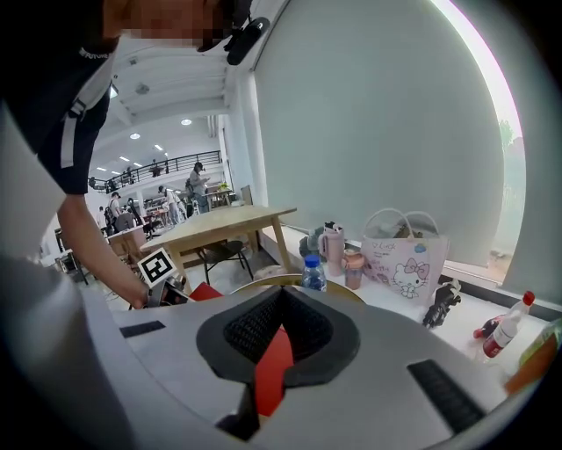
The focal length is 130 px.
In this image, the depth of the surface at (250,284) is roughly 0.61m.
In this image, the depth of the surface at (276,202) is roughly 1.52m.
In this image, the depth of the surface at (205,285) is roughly 0.26m.
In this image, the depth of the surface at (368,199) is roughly 0.57m.
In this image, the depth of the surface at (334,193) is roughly 0.76m.
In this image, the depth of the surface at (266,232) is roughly 1.59m.
